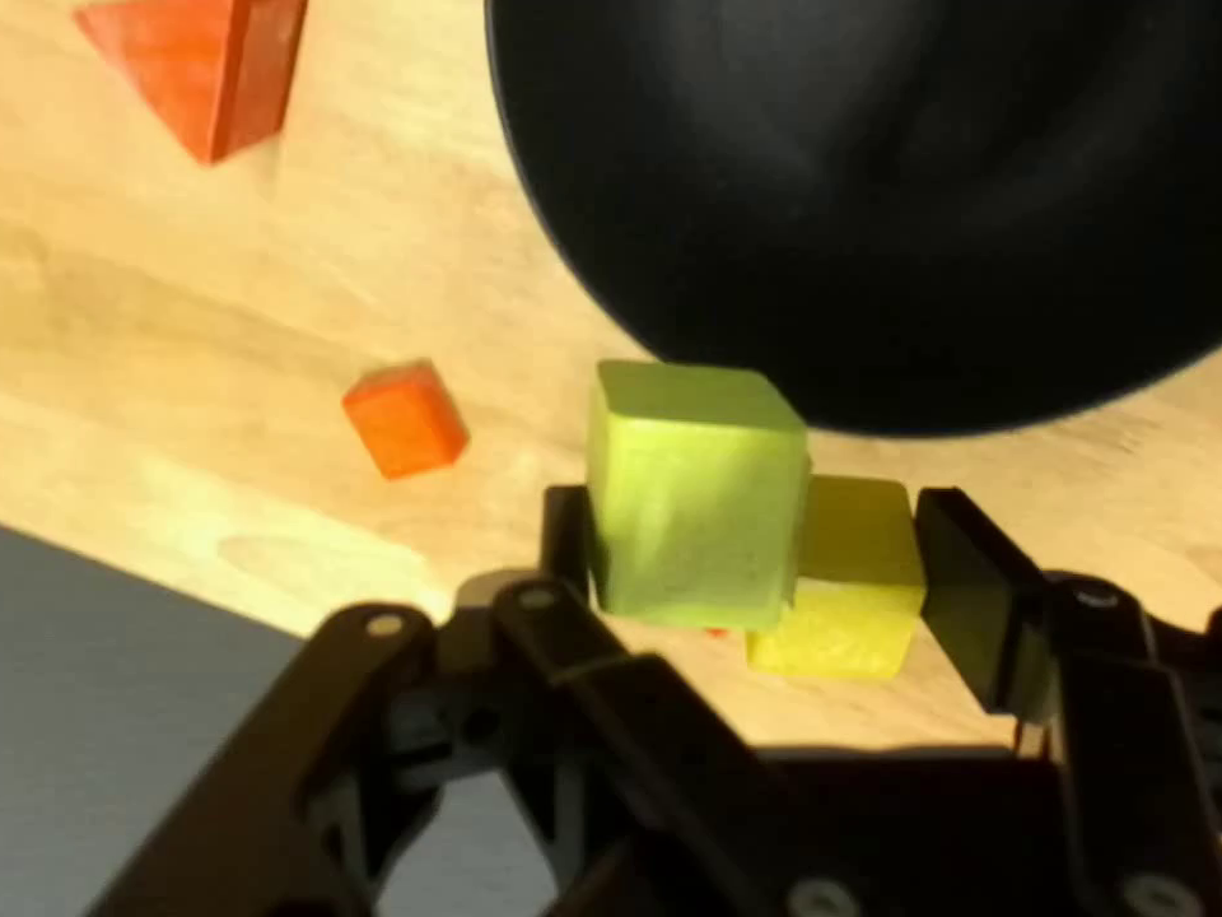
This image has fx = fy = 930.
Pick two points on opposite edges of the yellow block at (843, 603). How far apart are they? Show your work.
Actual size: about 3.9 cm
Edge pixels: (814, 675), (893, 482)
Size in pixels = sqrt((893 - 814)^2 + (675 - 482)^2) = 209 px
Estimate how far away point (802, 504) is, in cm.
14.2
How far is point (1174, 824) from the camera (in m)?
0.075
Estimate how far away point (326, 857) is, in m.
0.082
